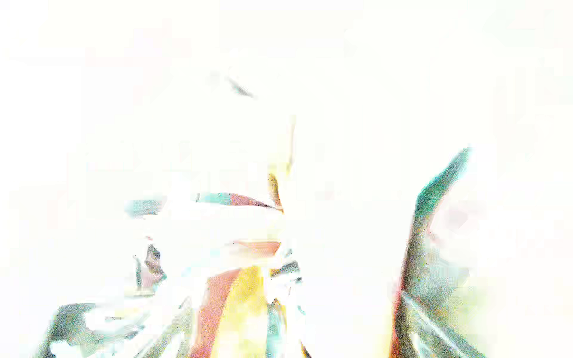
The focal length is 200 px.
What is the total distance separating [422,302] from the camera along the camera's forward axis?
0.351ft

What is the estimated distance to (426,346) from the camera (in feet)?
0.240

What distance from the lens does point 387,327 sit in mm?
87

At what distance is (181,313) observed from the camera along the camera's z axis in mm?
84
